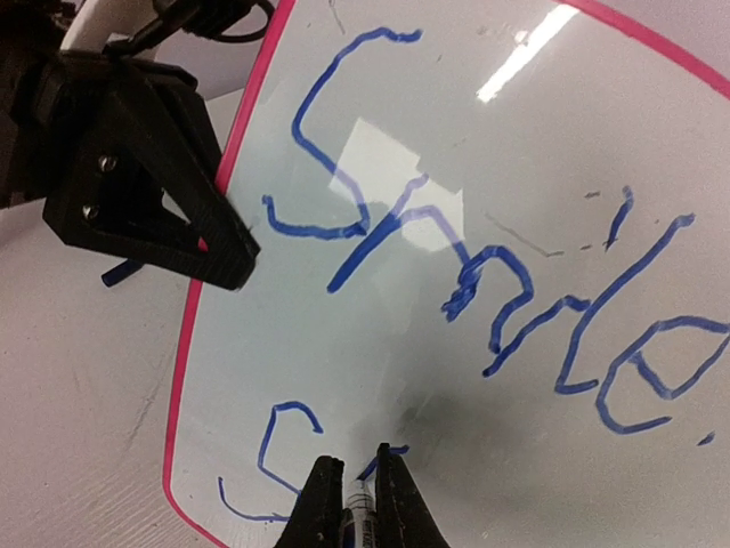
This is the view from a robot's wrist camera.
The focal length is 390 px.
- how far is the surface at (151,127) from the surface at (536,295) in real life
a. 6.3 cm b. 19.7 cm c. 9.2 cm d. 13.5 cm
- d.
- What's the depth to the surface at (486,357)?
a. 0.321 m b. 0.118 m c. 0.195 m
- b.
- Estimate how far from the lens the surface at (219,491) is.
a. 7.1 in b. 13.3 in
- a.
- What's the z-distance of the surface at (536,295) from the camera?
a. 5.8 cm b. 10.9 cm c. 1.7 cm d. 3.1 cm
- b.
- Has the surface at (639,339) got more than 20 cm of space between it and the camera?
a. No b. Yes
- a.
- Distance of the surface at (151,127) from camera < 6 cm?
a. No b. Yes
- a.
